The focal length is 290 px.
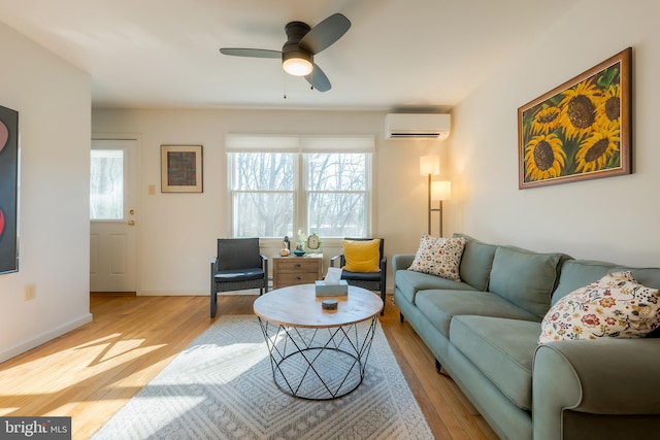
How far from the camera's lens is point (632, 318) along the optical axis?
111 cm

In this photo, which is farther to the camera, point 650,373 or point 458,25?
point 458,25

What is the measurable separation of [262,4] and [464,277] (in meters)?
2.70

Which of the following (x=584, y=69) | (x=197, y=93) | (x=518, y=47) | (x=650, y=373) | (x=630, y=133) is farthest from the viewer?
(x=197, y=93)

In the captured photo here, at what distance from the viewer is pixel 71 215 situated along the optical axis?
2.78m

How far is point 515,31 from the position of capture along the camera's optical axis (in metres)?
2.25

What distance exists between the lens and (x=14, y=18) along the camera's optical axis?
2115 mm

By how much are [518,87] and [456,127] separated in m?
1.22

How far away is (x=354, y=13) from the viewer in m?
2.06

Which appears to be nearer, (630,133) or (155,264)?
(630,133)

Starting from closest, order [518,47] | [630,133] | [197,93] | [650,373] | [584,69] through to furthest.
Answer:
1. [650,373]
2. [630,133]
3. [584,69]
4. [518,47]
5. [197,93]

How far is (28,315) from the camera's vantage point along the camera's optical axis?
2.38m

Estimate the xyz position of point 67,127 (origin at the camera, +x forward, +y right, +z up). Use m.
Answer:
(2.71, -2.48, 0.88)

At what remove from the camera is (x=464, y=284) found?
2.52m

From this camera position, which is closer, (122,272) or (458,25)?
(458,25)

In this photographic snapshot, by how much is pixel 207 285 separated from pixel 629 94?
172 inches

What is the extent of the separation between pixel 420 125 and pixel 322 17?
207 centimetres

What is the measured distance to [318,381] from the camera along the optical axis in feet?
6.24

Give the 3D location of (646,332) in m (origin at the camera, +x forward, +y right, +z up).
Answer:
(1.11, 1.22, -0.43)

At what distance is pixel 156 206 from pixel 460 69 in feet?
13.2

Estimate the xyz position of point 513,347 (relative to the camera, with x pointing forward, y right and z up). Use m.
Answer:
(1.29, 0.82, -0.57)

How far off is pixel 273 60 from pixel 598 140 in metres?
2.56

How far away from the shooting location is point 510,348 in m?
1.28
